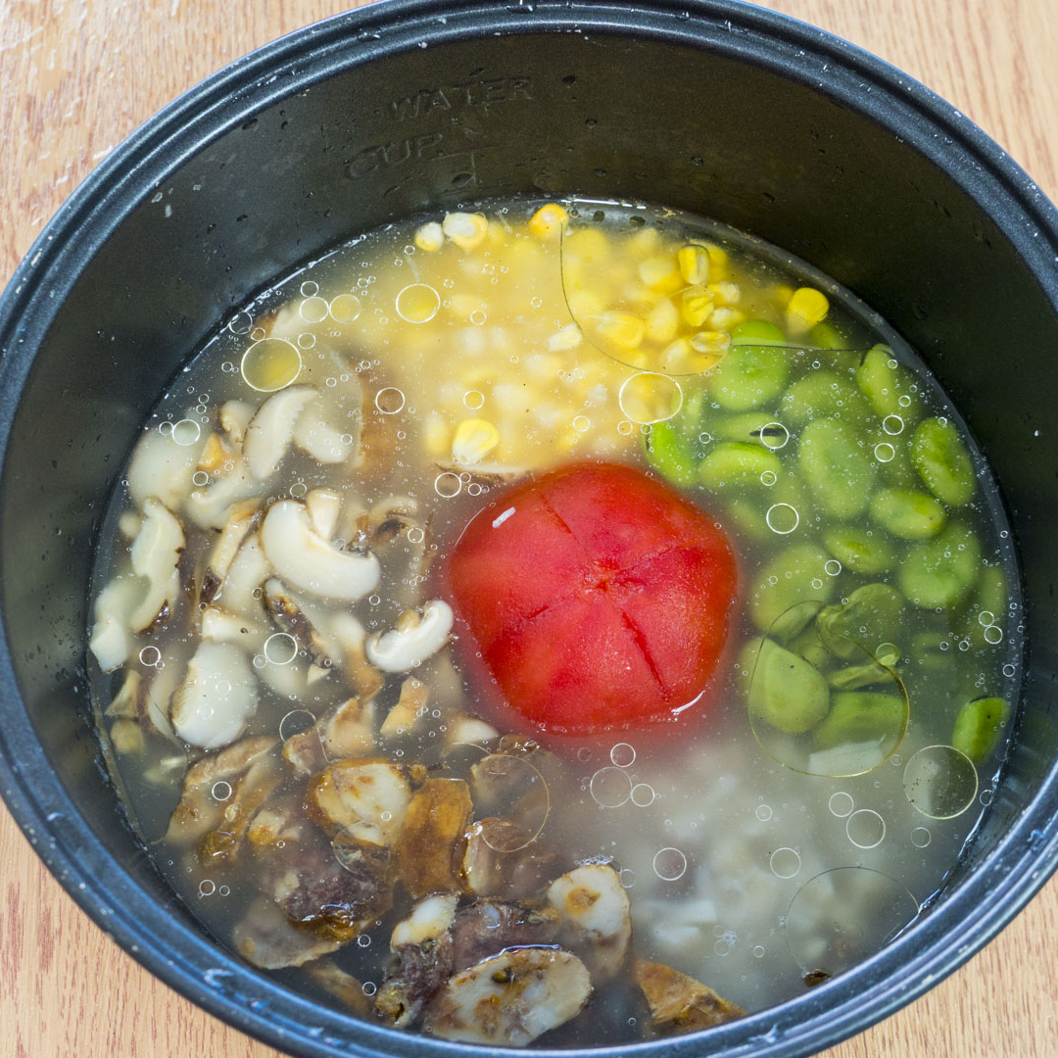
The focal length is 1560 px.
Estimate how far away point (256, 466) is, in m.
0.37
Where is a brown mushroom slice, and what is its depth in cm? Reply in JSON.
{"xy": [510, 998], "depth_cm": 32.5}
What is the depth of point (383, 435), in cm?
37.7
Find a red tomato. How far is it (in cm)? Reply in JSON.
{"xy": [597, 598], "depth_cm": 34.6}
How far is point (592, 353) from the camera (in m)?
0.39
